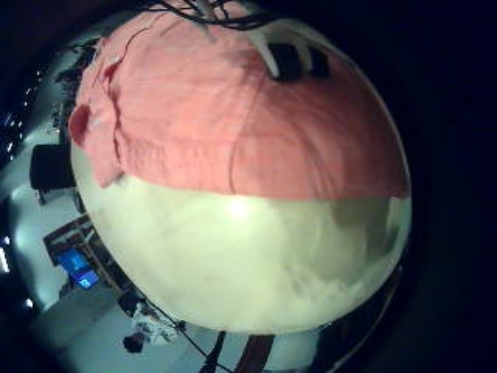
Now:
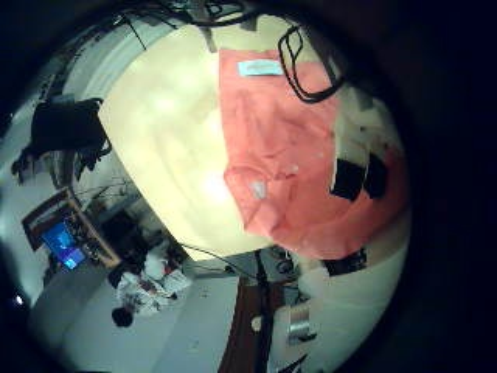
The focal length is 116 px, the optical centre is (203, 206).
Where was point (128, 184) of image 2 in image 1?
hidden
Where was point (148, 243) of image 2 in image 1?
hidden
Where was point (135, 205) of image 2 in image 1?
hidden
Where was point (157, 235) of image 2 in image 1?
hidden
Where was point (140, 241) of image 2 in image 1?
hidden
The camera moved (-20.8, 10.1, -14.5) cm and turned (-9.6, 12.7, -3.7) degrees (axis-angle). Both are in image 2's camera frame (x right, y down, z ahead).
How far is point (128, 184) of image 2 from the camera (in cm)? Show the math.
In image 1: hidden, so can't triangulate
Depth ≈ 139.7 cm
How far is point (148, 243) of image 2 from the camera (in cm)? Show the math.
In image 1: hidden, so can't triangulate
Depth ≈ 191.8 cm
